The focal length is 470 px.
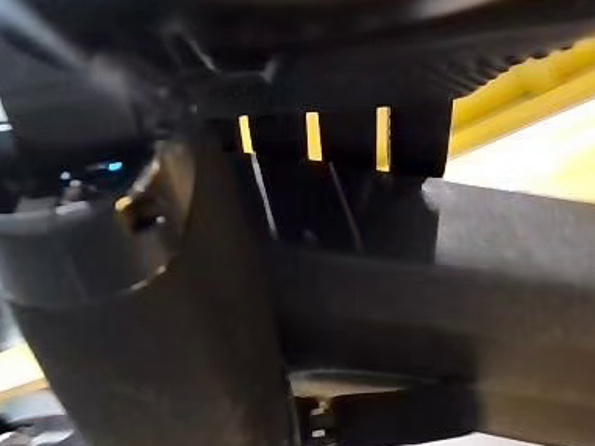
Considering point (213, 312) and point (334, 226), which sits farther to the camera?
point (334, 226)

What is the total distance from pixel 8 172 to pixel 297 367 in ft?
0.193

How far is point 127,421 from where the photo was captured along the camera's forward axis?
2.82 inches

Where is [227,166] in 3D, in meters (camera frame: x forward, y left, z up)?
(0.070, 0.010, 0.009)

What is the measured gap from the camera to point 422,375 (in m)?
0.095

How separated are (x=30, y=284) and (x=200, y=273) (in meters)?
0.021

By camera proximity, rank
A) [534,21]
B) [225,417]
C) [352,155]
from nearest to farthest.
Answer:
[534,21]
[225,417]
[352,155]

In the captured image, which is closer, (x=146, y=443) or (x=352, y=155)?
(x=146, y=443)

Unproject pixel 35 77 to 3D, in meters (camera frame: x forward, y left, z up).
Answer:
(0.057, 0.032, 0.018)

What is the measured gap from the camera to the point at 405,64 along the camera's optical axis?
6.1cm

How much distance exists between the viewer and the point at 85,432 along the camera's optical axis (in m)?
0.074

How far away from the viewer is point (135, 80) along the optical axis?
0.194 ft

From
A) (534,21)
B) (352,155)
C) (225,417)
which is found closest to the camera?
(534,21)

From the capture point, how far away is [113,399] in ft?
0.226

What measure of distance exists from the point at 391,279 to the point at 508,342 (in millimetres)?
26

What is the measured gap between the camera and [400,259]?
0.091 m

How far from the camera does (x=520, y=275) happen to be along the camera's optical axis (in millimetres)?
91

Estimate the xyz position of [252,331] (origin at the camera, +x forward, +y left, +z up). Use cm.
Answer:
(7.5, 0.7, -1.7)

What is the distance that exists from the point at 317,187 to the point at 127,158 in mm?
47

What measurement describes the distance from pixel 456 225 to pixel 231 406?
0.056 metres

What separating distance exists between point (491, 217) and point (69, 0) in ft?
0.273

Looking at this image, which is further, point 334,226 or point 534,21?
point 334,226

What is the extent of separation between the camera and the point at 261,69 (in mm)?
61
